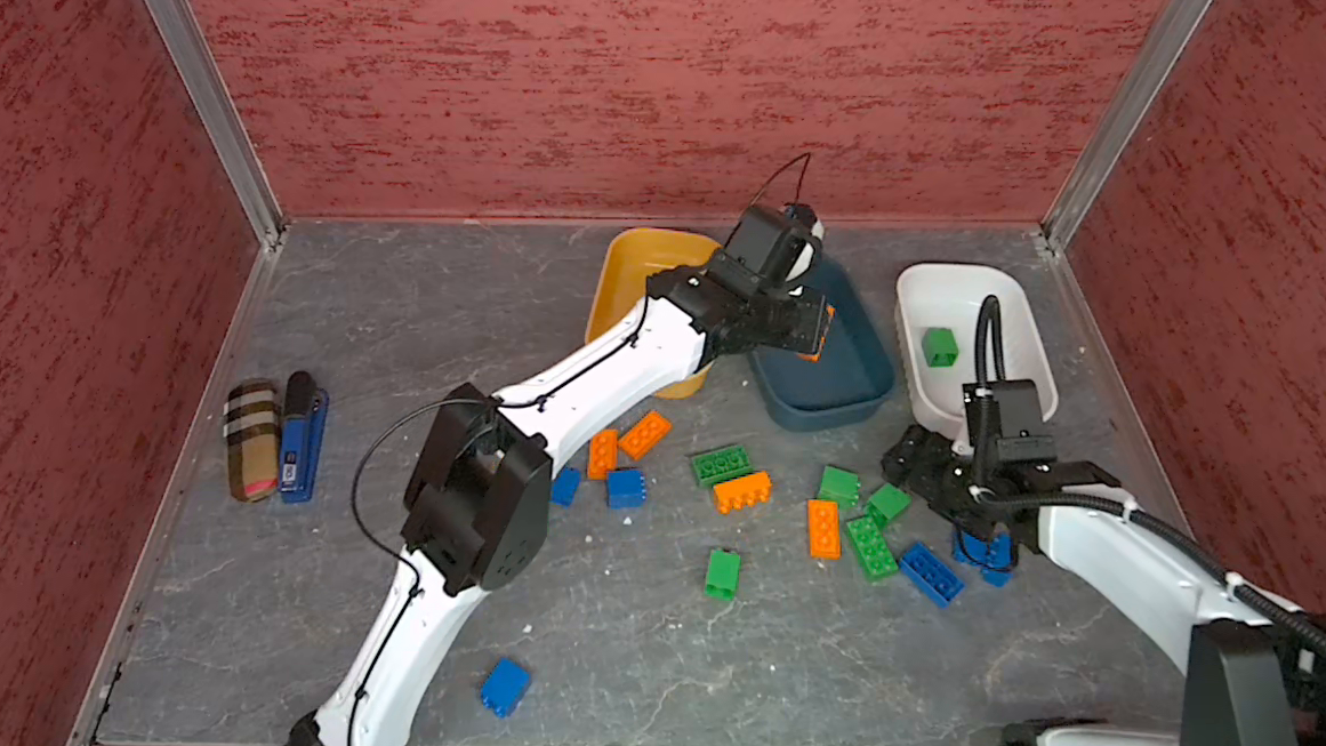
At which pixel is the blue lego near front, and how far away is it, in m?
(504, 683), 0.831 m
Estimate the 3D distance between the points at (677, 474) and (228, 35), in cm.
77.9
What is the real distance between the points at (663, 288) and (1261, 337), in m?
0.674
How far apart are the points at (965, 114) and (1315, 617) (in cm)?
79.2
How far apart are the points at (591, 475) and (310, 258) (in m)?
0.546
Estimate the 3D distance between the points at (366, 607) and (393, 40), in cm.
67.0
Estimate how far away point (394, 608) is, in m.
0.613
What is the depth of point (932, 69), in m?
1.063
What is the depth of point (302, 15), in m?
1.007
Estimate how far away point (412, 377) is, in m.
1.067
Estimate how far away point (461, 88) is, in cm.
108.7
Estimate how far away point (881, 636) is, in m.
0.863
